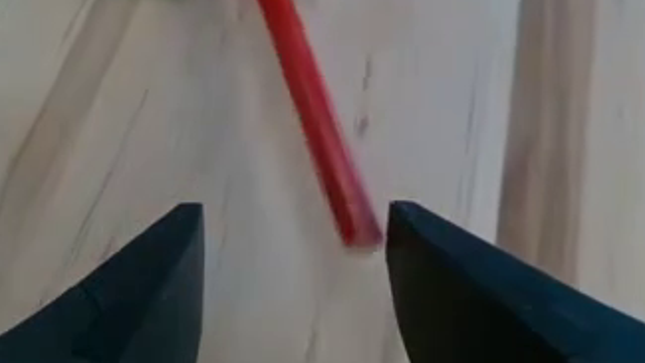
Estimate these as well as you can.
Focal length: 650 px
Q1. How much further from the camera does pixel x=376, y=187 appear to be than pixel x=197, y=256?
1) 1.7 in 2) 3.5 in
A1. 1

Q2. Along the viewing direction, how far away is pixel x=386, y=104?
1) 17.4 in 2) 5.6 in 3) 9.8 in 4) 30.8 in
A2. 2

Q3. Pixel x=528, y=225 — depth?
1) 1.1 in 2) 0.5 in 3) 2.5 in 4) 5.4 in
A3. 4

